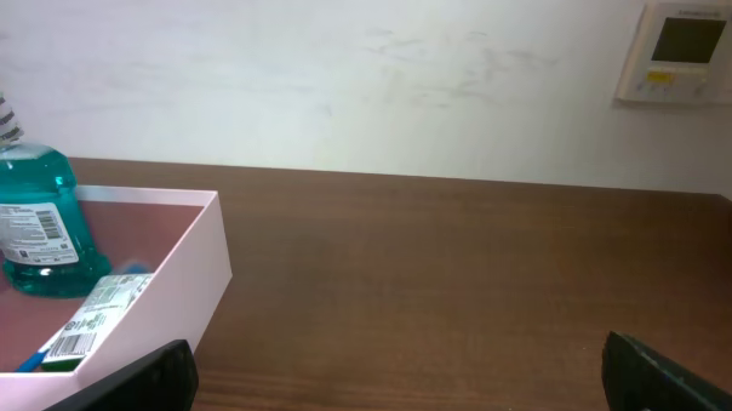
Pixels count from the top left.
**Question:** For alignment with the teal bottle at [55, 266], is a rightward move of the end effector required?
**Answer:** no

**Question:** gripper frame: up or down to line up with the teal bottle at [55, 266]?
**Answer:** Move down.

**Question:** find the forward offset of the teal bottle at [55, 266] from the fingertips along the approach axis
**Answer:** 20.5 centimetres in the pointing direction.

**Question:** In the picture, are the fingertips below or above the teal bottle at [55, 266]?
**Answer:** In the picture, the fingertips are below the teal bottle at [55, 266].

